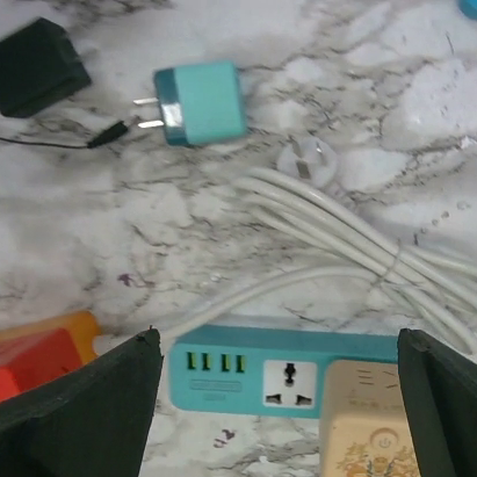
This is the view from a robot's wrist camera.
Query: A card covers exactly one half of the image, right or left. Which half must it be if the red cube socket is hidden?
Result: left
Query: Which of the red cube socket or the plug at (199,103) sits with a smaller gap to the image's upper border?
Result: the plug
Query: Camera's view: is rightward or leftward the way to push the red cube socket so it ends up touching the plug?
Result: rightward
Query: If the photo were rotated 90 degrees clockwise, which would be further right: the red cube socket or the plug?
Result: the plug
